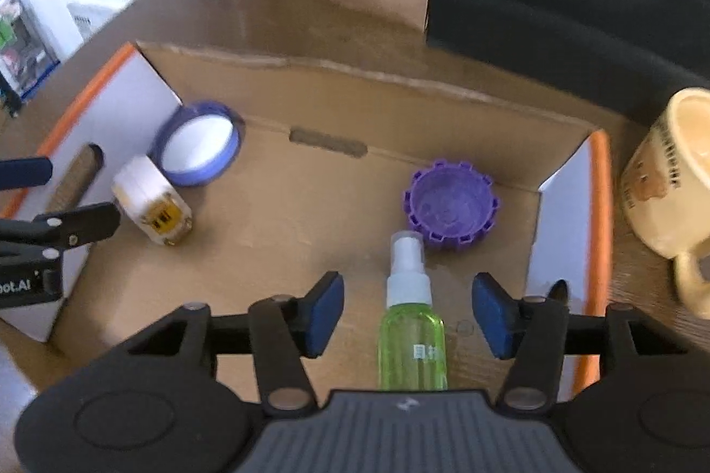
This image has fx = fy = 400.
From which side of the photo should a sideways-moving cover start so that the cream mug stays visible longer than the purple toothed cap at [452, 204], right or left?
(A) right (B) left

B

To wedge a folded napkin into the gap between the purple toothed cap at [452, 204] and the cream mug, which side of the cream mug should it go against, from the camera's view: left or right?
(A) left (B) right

A

